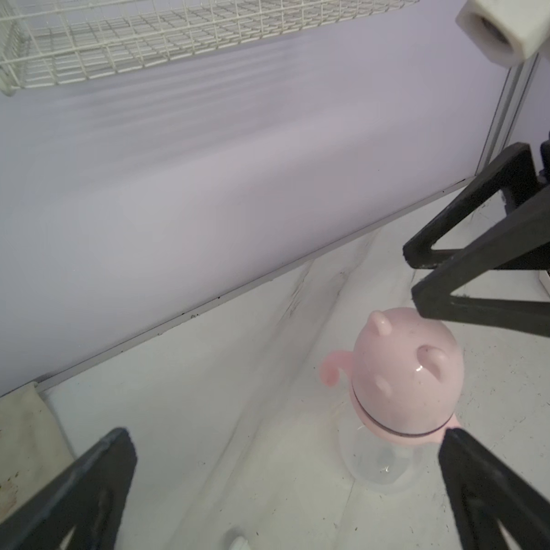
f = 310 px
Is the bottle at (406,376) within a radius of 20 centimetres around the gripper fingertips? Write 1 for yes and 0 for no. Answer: 1
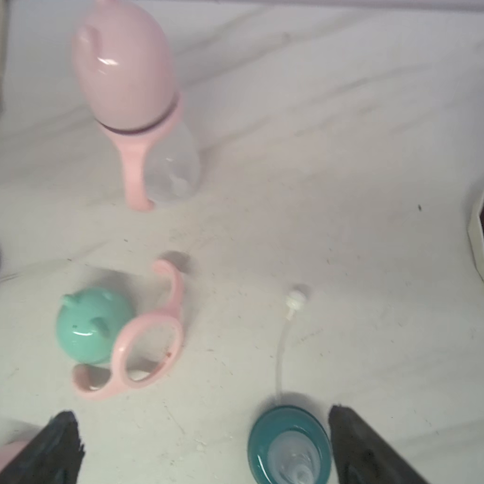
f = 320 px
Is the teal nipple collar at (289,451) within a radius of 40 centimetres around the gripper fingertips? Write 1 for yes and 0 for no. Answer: 1
